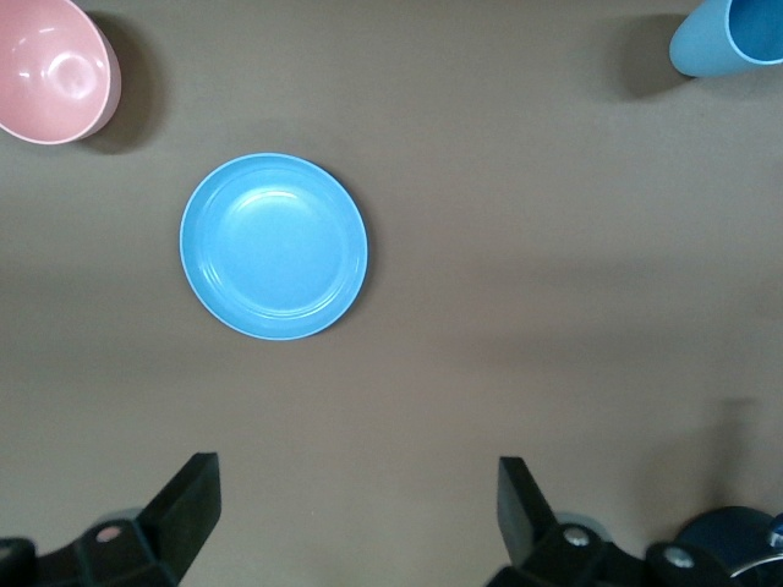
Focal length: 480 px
To reach the blue plate at (273, 237), the hand has to go left.
Viewed through the wrist-mounted camera, the blue plate at (273, 237) is displaced vertically from the gripper's boresight by 0.081 m up.
